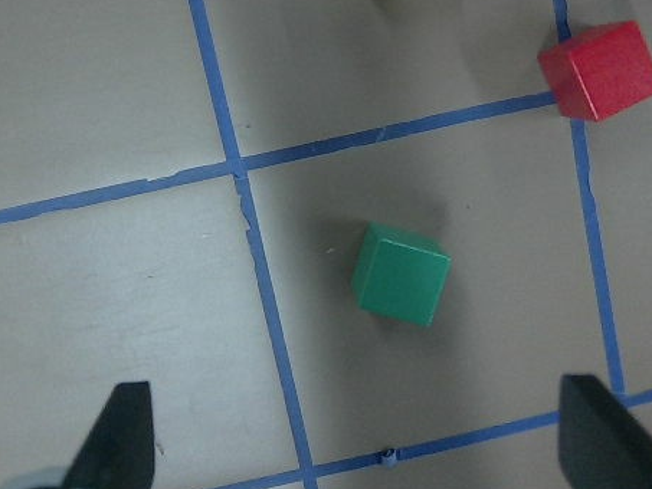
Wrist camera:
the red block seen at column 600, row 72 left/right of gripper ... Right
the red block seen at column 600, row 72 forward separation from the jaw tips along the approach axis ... 27 cm
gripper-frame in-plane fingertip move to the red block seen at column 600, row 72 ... 18 cm to the right, 8 cm up
